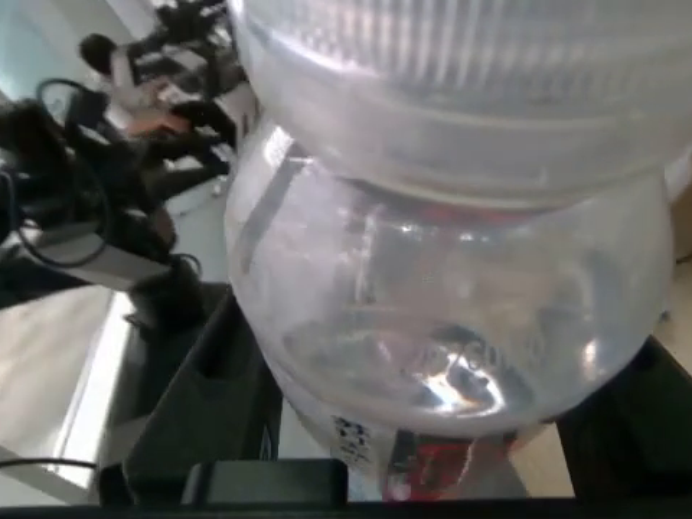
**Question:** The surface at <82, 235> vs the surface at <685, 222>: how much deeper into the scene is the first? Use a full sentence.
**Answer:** From the viewpoint, the surface at <82, 235> is farther than the surface at <685, 222> by approximately 5.3 in.

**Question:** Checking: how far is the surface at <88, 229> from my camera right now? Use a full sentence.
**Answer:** From the lens, the surface at <88, 229> is about 26.8 in away.

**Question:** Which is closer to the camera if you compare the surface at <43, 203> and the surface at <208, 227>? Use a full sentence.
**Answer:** The surface at <43, 203> and the surface at <208, 227> differ in depth, and the closer of them is the surface at <43, 203>.

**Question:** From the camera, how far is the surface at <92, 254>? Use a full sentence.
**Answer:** Measured from the camera, the surface at <92, 254> is 26.1 in away.

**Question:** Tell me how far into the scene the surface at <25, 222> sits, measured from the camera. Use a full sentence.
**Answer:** Looking through the camera, the surface at <25, 222> is about 26.3 in away.

